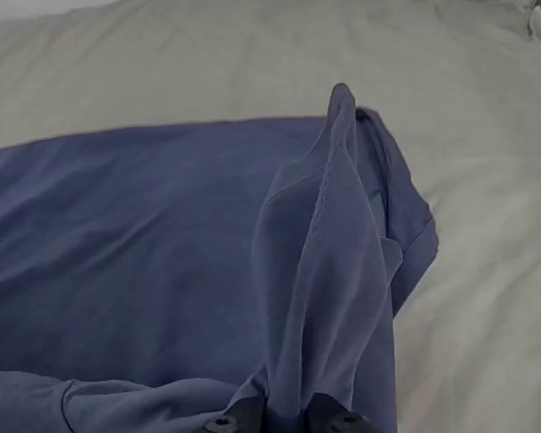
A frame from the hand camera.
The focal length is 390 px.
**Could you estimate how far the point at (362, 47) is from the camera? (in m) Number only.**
0.487

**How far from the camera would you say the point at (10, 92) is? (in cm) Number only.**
49.6

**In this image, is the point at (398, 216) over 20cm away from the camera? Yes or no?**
Yes

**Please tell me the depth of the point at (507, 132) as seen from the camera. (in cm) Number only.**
33.8

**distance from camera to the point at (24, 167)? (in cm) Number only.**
33.7

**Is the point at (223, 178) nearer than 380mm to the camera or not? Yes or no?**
Yes

